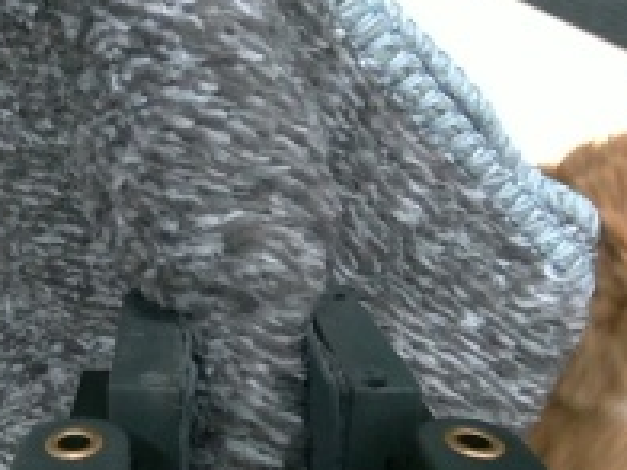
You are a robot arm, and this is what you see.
Q1. Estimate depth: the spot at pixel (68, 116). Answer in centimeters.
A1. 9.1 cm

Q2. Let me know the depth of the grey cloth located at (203, 129). Answer in centimeters.
A2. 8.8 cm

Q3. closer to camera: the spot at pixel (158, 394) or the spot at pixel (503, 302)?
A3. the spot at pixel (158, 394)

Q4. How far apart are the spot at pixel (503, 302) and the grey cloth located at (203, 129) in real space, point to point, in centimeters?
A4. 5.5 cm

Q5. The spot at pixel (443, 318) is how far from the camera, in centimeters?
A5. 11.4 cm

